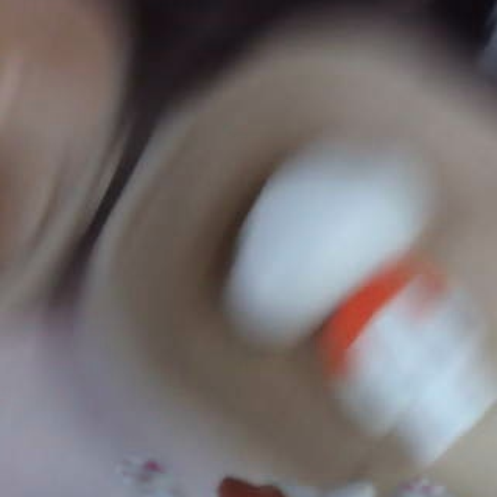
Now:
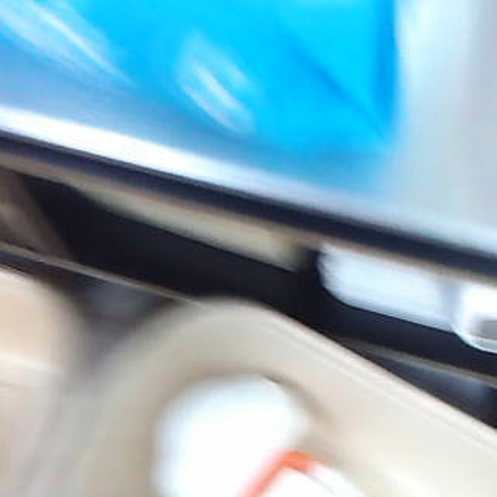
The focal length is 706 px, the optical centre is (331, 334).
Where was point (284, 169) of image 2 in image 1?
out of view
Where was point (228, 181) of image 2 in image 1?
out of view
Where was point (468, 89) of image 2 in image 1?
out of view
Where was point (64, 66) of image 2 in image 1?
out of view
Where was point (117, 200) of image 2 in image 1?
out of view
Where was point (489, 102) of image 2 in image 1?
out of view
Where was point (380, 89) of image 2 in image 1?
out of view
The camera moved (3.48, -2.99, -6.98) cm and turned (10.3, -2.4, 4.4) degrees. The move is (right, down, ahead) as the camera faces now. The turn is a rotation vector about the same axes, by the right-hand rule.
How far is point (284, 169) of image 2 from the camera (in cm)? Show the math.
Same point in image 1: out of view, so can't triangulate
Estimated depth ≈ 21.1 cm
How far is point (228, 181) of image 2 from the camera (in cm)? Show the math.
Same point in image 1: out of view, so can't triangulate
Estimated depth ≈ 21.4 cm
